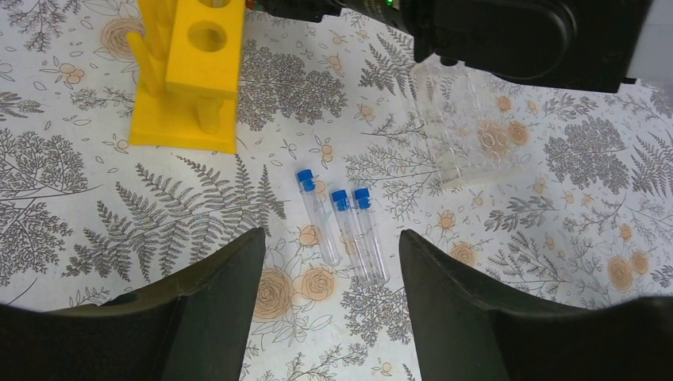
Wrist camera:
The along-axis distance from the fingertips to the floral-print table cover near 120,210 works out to 6.7 centimetres.
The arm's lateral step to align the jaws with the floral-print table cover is 15.7 centimetres left.
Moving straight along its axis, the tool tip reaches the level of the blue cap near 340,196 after 10.7 centimetres.
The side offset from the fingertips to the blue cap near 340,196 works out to 0.4 centimetres right.
